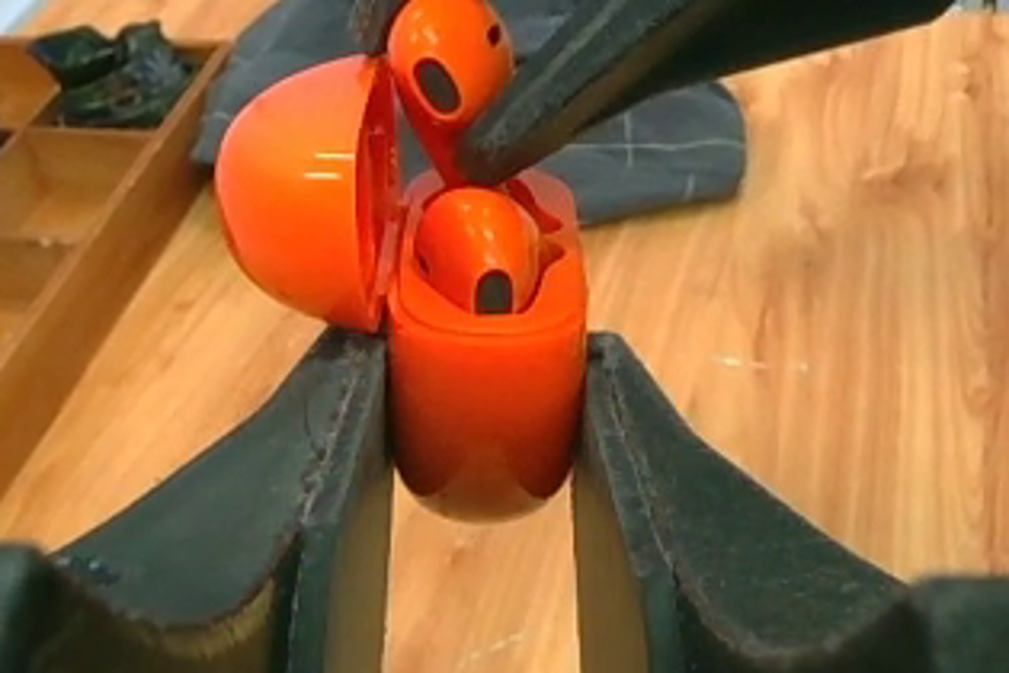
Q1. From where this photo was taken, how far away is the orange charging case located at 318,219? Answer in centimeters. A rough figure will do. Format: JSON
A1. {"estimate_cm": 12}

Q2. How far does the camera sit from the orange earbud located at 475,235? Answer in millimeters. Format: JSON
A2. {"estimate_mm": 124}

